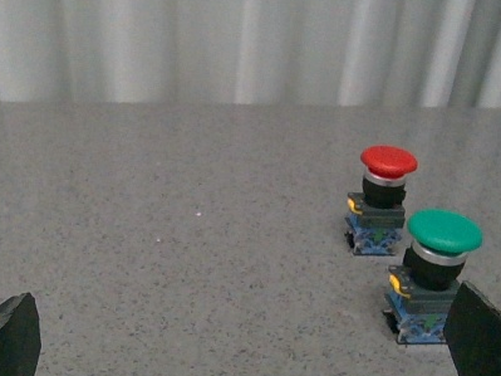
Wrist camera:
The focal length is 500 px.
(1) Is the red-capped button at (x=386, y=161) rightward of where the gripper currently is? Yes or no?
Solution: Yes.
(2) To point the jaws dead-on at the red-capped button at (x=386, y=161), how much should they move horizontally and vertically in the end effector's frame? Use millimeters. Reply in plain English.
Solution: Aligning the claw with the red-capped button at (x=386, y=161) in the end effector's frame takes 127 mm right and 80 mm down.
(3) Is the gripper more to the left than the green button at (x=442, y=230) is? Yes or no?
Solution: Yes.
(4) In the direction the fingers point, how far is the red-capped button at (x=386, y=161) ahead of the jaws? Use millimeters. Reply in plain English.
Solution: Roughly 234 mm.
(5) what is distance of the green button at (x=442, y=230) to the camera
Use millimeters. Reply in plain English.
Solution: The green button at (x=442, y=230) sits about 271 mm away.
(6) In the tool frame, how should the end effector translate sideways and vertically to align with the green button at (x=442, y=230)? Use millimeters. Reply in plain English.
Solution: The alignment correction needed for the green button at (x=442, y=230) in the gripper's frame is 129 mm right and 80 mm down.
